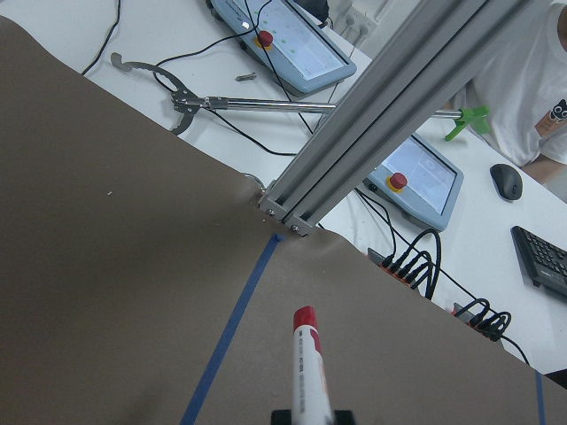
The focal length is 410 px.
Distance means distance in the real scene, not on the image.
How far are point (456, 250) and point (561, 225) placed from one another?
1.527 feet

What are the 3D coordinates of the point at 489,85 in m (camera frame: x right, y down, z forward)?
(0.619, -0.387, 1.232)

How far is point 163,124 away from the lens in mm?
598

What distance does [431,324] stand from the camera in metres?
0.50

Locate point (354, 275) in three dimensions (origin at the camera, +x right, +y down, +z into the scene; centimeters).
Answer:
(8.3, 7.2, 47.8)

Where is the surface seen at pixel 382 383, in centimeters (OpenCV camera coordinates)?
(10.1, 17.3, 41.9)

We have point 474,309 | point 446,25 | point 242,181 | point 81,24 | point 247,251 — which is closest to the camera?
point 446,25

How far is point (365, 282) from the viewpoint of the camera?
481 millimetres

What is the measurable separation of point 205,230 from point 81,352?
156 mm

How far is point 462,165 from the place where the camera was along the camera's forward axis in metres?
0.97

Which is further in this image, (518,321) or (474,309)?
(518,321)

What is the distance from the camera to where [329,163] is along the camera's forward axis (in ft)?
1.27

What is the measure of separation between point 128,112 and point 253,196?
16.3cm

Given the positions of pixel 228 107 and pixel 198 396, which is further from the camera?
pixel 228 107

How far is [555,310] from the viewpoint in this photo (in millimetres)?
830

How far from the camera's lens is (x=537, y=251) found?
86.6cm

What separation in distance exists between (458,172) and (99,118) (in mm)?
712

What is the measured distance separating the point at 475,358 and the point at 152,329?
38.7 centimetres

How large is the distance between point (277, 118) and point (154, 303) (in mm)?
464

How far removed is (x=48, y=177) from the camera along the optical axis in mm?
367

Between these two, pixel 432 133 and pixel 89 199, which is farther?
pixel 432 133

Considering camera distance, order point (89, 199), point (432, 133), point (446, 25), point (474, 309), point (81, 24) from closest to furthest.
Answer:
point (446, 25) → point (89, 199) → point (81, 24) → point (474, 309) → point (432, 133)

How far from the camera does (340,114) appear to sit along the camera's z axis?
0.35m
